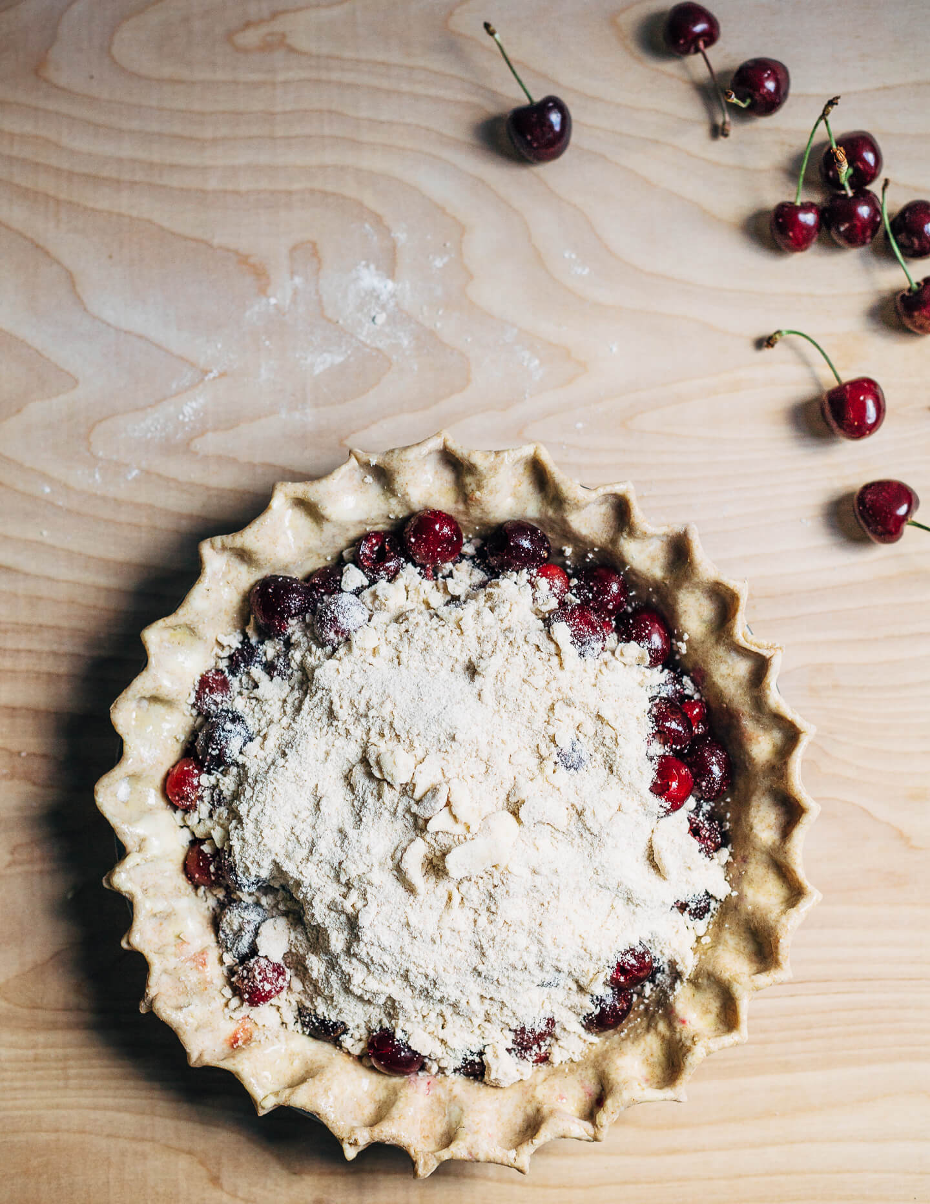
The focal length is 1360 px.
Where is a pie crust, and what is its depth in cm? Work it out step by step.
Pixel: (620, 1053)
Edge pixels: (397, 451), (524, 1168)
Span in the image = √((524 − 397)² + (1168 − 451)²) = 728 px
Real span ≈ 25.3 cm
Depth = focal length × real span / span in the image = 1360 × 25.3 / 728 = 47.3 cm
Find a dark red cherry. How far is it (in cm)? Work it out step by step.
Pixel: (535, 119)
Edge pixels: (486, 20), (555, 158)
Span in the image = √((555 − 486)² + (158 − 20)²) = 154 px
Real span ≈ 6.0 cm
Depth = focal length × real span / span in the image = 1360 × 6.0 / 154 = 53.0 cm
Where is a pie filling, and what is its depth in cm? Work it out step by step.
Pixel: (455, 805)
Edge pixels: (281, 578), (619, 1026)
Span in the image = √((619 − 281)² + (1026 − 578)²) = 561 px
Real span ≈ 19.0 cm
Depth = focal length × real span / span in the image = 1360 × 19.0 / 561 = 46.1 cm
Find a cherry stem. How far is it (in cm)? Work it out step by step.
Pixel: (893, 238)
Edge pixels: (882, 185), (912, 292)
Span in the image = √((912 − 882)² + (292 − 185)²) = 111 px
Real span ≈ 4.4 cm
Depth = focal length × real span / span in the image = 1360 × 4.4 / 111 = 53.9 cm
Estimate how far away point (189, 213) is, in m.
0.554
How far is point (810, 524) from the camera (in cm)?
54.7
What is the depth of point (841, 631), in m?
0.544
